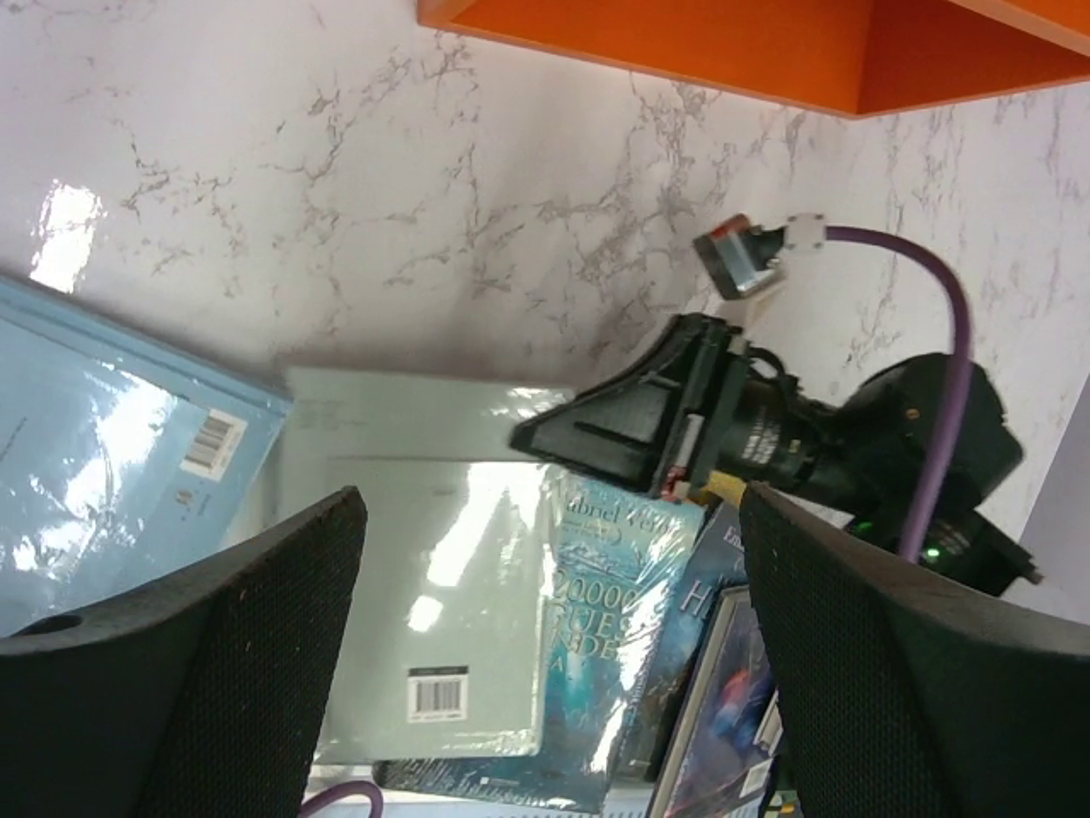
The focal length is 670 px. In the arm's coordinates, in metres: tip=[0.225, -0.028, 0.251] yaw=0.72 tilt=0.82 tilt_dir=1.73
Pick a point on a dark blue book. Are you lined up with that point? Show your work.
Dark blue book: at (625, 546)
Going straight down, the gripper lands at: (337, 368)
Offset right in the image: about 0.163 m
Offset up in the image: about -0.122 m
Image right, in the arm's axes = (cos(yaw), sin(yaw)) = (cos(0.72), sin(0.72)) = (0.752, 0.659)
Image up, in the arm's axes = (-sin(yaw), cos(yaw)) = (-0.659, 0.752)
Move = offset right * image right + offset up * image up = 0.163 * (0.752, 0.659) + (-0.122) * (-0.659, 0.752) = (0.203, 0.016) m
New position = tip + move = (0.225, -0.028) + (0.203, 0.016) = (0.428, -0.012) m
Length of the move = sqrt(0.203^2 + 0.016^2) = 0.204 m
Lined up (within 0.02 m)? 0.204 >= 0.02, so no
